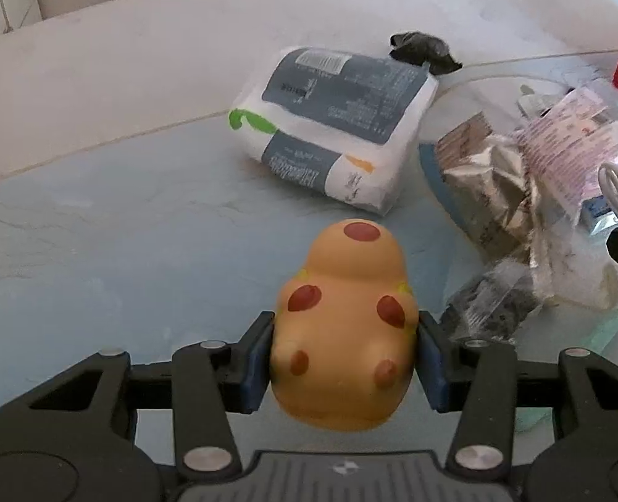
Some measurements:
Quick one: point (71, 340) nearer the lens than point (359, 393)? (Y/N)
N
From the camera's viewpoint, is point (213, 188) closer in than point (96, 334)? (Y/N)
N
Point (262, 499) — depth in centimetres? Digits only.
5.6
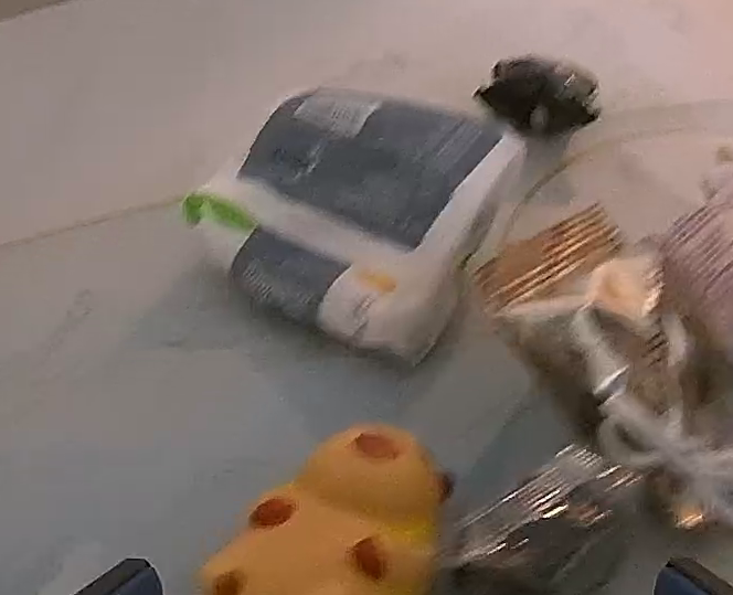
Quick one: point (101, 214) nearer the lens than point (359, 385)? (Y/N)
N
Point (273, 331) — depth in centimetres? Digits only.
29.5
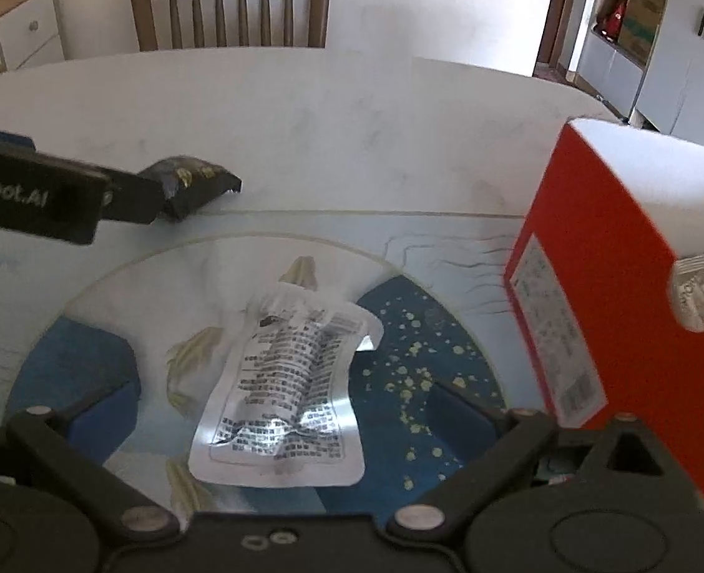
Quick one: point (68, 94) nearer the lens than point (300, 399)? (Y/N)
N
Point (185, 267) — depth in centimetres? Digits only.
22.9
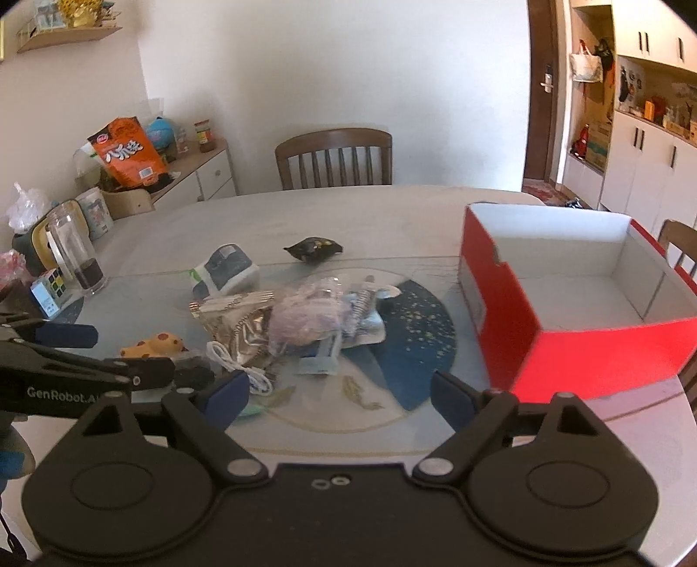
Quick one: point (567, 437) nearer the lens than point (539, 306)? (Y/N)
Y
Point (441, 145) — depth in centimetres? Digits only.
112.5
